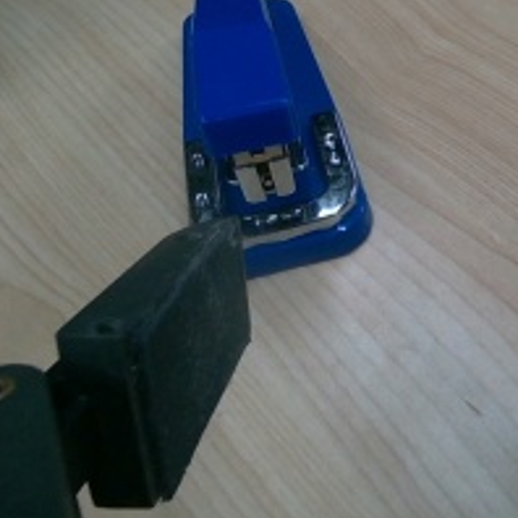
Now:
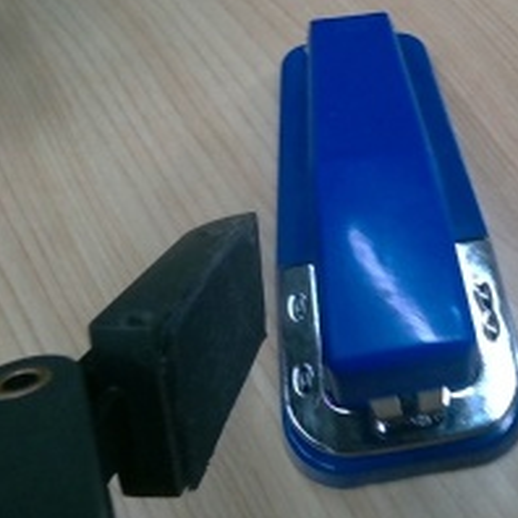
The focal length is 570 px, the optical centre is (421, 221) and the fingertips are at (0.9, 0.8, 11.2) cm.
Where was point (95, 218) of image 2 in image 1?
[42, 140]
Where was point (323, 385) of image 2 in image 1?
[217, 201]
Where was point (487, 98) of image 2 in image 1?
[344, 39]
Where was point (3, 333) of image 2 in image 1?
out of view
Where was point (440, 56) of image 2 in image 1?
[307, 14]
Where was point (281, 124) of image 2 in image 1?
[184, 66]
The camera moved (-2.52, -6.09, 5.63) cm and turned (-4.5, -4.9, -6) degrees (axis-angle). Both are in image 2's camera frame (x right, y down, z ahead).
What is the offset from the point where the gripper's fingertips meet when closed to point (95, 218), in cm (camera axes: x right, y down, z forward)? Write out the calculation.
Match in image 1: (42, 140)
Lens distortion: small
Corrected for the turn = (42, 140) rotated by (4.5, 4.9, 6) degrees = (115, 63)
Shift in y = 63 − 218 = -155 px
Pixels from centre = 63 − 221 = -158 px
Depth = (focal length × move down − pixels from centre × move ahead) ÷ shift = (570 × (-6.09) − (-158) × 5.63) ÷ (-155) = (-3471.3 − (-889.54)) ÷ (-155) = -2581.76 ÷ (-155) = 16.7 cm
Right of the camera = (x − centre x) × depth ÷ focal length = (95 − 421) × 16.7 ÷ 570 = -9.6 cm
Down from the camera = (y − centre y) × depth ÷ focal length = (218 − 221) × 16.7 ÷ 570 = -0.1 cm
From the fingertips = (right, down, depth) − fingertips = (-9.6, -0.1, 16.7) − (0.9, 0.8, 11.2) = (-10.5, -0.9, 5.5) cm
Between the fingers? no
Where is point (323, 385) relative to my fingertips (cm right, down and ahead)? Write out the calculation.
Match in image 1: (217, 201)
Lens distortion: small
Corrected for the turn = (217, 201) rotated by (4.5, 4.9, 6) degrees = (275, 139)
Shift in y = 139 − 385 = -246 px
Pixels from centre = 139 − 221 = -82 px
Depth = (focal length × move down − pixels from centre × move ahead) ÷ shift = (570 × (-6.09) − (-82) × 5.63) ÷ (-246) = (-3471.3 − (-461.66)) ÷ (-246) = -3009.64 ÷ (-246) = 12.2 cm
Right of the camera = (x − centre x) × depth ÷ focal length = (323 − 421) × 12.2 ÷ 570 = -2.1 cm
Down from the camera = (y − centre y) × depth ÷ focal length = (385 − 221) × 12.2 ÷ 570 = 3.5 cm
From the fingertips = (right, down, depth) − fingertips = (-2.1, 3.5, 12.2) − (0.9, 0.8, 11.2) = (-3.0, 2.7, 1.0) cm
Between the fingers? no
